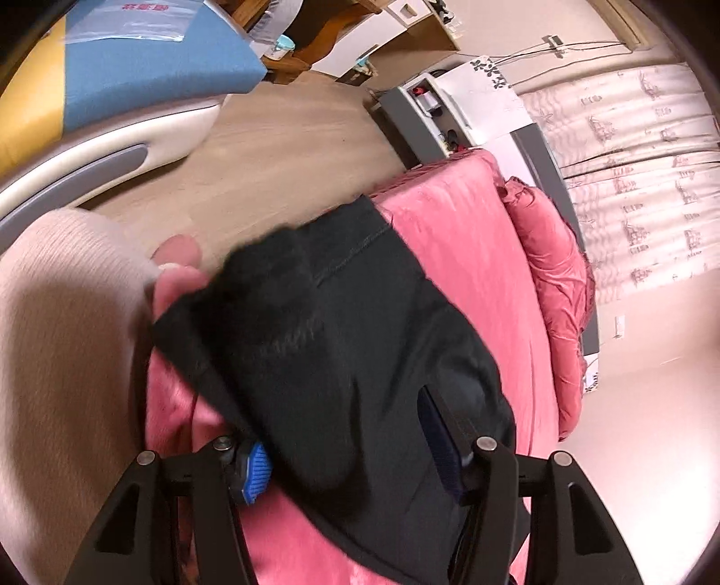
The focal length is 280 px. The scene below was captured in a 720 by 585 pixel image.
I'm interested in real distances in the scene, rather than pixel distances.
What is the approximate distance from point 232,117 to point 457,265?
855 mm

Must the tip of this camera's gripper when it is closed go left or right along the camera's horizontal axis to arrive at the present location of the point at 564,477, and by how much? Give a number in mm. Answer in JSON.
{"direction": "right", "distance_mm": 60}

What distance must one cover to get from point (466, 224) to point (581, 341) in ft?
7.21

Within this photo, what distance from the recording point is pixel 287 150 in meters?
0.83

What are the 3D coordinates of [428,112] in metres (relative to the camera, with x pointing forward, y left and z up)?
(1.355, -0.470, 1.274)

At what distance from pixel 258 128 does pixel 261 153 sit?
126mm

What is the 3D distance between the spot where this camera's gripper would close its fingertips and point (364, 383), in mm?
28

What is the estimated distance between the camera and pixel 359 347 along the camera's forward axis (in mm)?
164

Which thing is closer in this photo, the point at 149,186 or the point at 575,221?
the point at 149,186

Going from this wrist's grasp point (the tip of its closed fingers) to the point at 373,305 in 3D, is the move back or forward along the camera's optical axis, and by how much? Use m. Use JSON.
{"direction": "forward", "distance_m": 0.052}

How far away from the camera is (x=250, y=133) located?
0.72m

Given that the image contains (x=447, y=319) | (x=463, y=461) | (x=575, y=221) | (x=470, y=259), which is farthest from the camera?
(x=575, y=221)

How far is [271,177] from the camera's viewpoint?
0.76m

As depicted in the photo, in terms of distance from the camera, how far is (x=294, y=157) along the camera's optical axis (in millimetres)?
844

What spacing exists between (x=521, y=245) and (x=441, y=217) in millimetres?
912

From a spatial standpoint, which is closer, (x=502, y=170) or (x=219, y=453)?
(x=219, y=453)

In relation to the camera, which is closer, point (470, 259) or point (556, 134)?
point (470, 259)

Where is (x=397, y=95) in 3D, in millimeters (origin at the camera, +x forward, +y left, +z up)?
(1244, -256, 1296)

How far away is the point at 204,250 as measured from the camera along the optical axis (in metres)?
0.57

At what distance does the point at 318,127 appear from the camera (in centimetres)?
98.8

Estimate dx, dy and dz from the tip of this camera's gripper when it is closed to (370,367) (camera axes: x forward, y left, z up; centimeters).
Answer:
(3.5, -1.0, 0.2)

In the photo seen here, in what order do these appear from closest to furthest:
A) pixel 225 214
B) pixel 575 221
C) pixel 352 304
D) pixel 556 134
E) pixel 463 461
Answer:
pixel 463 461 < pixel 352 304 < pixel 225 214 < pixel 556 134 < pixel 575 221

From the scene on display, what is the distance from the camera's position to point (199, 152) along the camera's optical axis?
0.58 m

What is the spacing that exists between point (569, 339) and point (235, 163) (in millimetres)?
1679

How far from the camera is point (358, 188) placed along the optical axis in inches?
42.06

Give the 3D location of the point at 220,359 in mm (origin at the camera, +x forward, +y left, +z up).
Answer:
(98, 53, -18)

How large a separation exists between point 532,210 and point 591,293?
1218 millimetres
